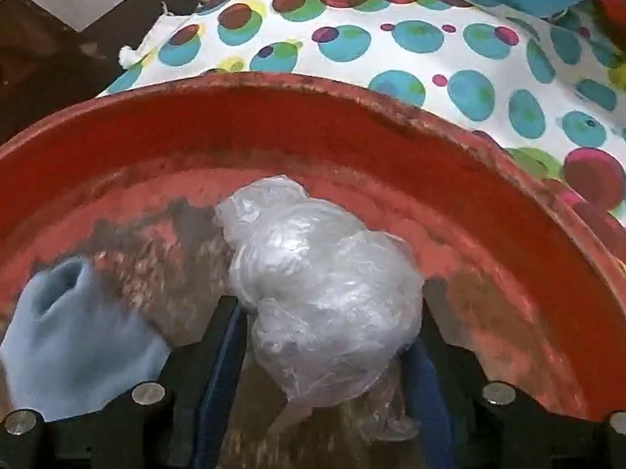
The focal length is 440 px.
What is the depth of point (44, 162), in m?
0.18
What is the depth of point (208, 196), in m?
0.18
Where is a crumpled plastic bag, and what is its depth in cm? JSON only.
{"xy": [321, 277], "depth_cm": 9.6}
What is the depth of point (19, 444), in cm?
5.4
